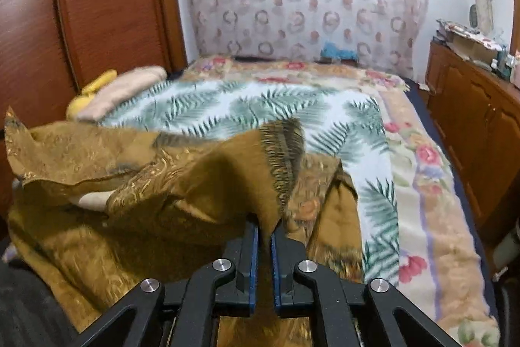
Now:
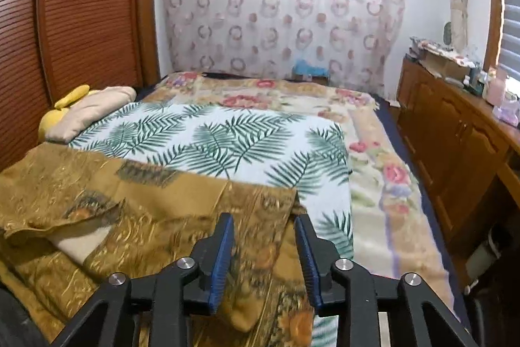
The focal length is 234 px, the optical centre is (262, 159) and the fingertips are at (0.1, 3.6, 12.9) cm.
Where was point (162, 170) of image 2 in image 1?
[199, 139]
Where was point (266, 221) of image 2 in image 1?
[309, 178]
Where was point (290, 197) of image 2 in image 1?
[334, 162]
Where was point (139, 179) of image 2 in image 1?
[175, 147]
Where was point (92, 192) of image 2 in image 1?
[124, 162]
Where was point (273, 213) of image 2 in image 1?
[317, 172]
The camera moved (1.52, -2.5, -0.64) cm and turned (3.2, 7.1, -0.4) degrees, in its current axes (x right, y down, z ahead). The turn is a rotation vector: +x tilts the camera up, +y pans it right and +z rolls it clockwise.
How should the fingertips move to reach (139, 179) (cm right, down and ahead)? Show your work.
Same point in image 1: (175, 147)
Lens distortion: too large to triangulate
Estimated depth ~ 27.2 cm
Right of the camera ~ -16.0 cm
Down from the camera ~ 2.7 cm
From the fingertips = (right, down, depth) - fingertips = (-16.0, 2.7, 27.2) - (0.1, 3.6, 12.9) = (-16.1, -0.9, 14.3) cm
Would closing now pinch that exact spot? no
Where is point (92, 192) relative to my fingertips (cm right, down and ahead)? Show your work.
Same point in image 1: (124, 162)
Lens distortion: too large to triangulate
Estimated depth ~ 24.9 cm
Right of the camera ~ -22.8 cm
Down from the camera ~ 4.5 cm
From the fingertips = (right, down, depth) - fingertips = (-22.8, 4.5, 24.9) - (0.1, 3.6, 12.9) = (-22.9, 0.9, 12.0) cm
Would closing now pinch that exact spot? no
